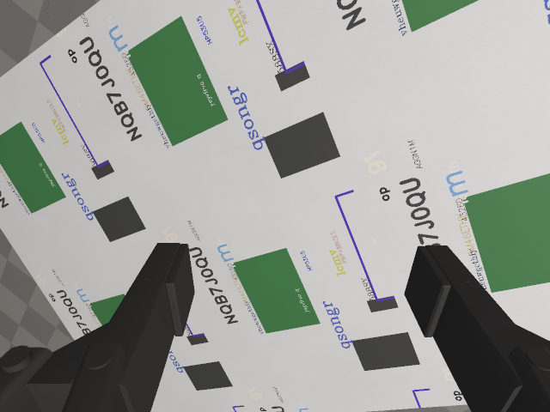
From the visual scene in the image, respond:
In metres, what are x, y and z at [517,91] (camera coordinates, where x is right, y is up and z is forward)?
(0.074, 0.035, 0.103)

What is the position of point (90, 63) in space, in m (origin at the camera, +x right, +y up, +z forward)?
(-0.076, 0.058, 0.138)

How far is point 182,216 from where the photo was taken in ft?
0.499

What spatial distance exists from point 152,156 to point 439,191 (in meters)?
0.115

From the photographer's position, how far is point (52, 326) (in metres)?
0.207

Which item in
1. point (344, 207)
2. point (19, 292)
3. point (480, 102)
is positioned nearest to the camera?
point (480, 102)

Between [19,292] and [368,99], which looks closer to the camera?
[368,99]

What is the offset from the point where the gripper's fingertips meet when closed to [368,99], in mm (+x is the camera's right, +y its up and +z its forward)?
(24, 56, 12)

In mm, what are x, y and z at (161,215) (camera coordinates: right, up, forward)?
(-53, -5, 155)

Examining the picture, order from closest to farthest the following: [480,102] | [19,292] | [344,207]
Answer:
1. [480,102]
2. [344,207]
3. [19,292]

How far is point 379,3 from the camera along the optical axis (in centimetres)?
10.4

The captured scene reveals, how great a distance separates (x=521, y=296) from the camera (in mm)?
124

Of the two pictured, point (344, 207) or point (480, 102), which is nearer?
point (480, 102)

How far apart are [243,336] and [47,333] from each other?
5.31 inches

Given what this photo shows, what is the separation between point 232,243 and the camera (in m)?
0.150

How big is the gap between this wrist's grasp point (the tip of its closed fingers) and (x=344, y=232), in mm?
38

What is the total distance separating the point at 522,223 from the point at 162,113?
13.9 centimetres

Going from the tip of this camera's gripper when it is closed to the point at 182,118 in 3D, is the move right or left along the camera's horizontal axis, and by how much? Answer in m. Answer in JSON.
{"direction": "left", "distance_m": 0.045}

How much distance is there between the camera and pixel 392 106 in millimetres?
113

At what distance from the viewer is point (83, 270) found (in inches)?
7.16

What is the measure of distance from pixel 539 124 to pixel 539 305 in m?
0.066

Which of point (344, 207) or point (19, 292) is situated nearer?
point (344, 207)

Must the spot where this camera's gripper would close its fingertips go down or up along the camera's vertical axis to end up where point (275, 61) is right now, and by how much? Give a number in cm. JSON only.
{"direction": "up", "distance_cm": 7.0}

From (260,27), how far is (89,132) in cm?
9.0

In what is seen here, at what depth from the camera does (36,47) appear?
14.3 cm

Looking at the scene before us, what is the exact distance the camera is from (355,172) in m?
0.124
